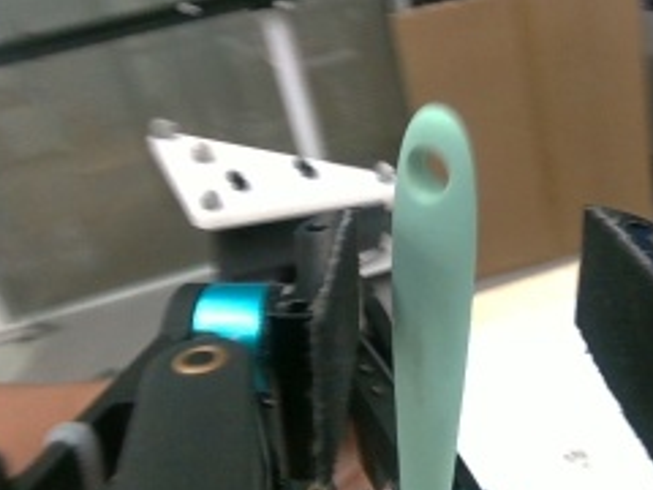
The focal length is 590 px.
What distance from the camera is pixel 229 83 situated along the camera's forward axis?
246.4 cm

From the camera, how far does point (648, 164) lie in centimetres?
182.6

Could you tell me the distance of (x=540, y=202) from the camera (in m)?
1.856

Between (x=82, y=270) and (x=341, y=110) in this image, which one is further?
(x=82, y=270)

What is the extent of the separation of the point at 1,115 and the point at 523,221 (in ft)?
6.646

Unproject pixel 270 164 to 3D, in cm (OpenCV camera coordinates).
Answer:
(-1.8, -2.8, 20.9)

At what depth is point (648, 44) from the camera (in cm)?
201.4

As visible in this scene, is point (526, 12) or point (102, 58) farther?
point (102, 58)

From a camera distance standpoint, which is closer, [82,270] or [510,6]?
[510,6]

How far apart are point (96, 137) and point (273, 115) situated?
0.703 m

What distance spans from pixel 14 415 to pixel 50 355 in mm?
2162

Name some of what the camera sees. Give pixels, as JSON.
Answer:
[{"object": "handle", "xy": [433, 303]}]

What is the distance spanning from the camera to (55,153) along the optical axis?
2.523 metres

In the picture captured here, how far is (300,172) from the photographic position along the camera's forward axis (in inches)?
8.14

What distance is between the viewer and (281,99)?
2491 millimetres

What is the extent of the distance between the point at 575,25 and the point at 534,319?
1.483m

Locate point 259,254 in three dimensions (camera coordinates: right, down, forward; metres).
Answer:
(-0.020, 0.003, 0.192)

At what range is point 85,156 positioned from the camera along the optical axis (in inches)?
99.59
